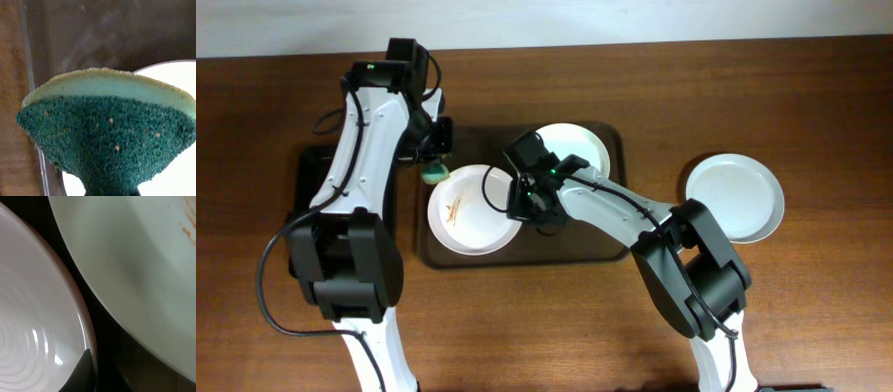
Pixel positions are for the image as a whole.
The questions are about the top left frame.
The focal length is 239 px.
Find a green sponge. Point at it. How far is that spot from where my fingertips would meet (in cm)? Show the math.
Where the fingertips would meet: at (112, 189), depth ≈ 9.5 cm
Green sponge: at (108, 133), depth ≈ 7.1 cm
Ahead = object depth - fingertip depth = 7.1 - 9.5 = -2.4 cm
Right of the fingertips ≈ -0.1 cm
Down from the fingertips ≈ -2.5 cm
Straight-line distance = √(ahead² + right² + down²) = √((-2.4)² + (-0.1)² + (-2.5)²) = 3.5 cm
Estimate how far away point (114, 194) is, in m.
0.08
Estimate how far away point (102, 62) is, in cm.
18.6
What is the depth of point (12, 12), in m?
0.17
